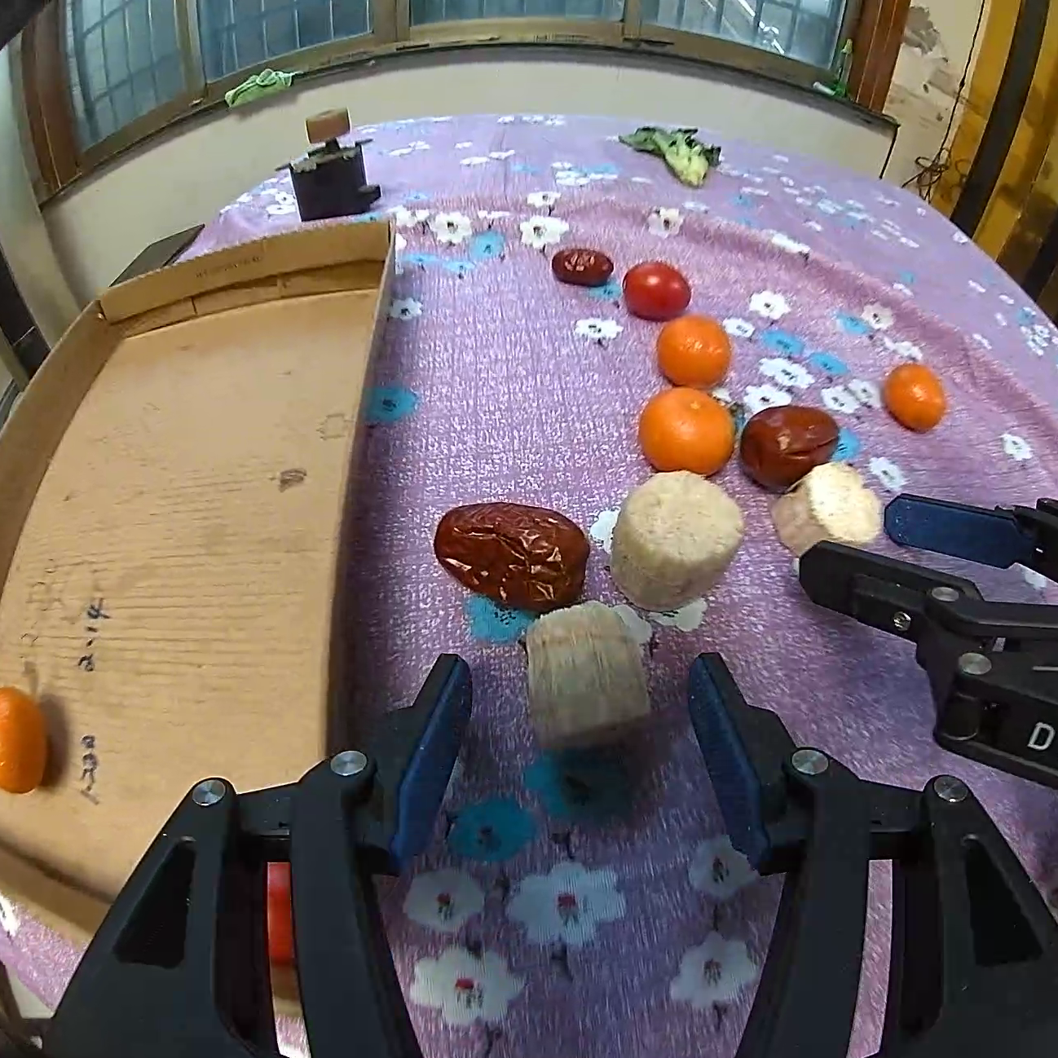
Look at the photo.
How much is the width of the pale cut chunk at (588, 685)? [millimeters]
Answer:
28 millimeters
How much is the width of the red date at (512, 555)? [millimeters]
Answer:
28 millimeters
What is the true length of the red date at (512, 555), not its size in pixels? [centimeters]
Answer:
4.3 centimeters
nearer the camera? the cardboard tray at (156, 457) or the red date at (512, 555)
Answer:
the red date
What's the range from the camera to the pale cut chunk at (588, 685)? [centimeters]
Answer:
11.0 centimeters
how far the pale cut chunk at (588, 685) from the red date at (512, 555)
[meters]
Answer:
0.040 meters
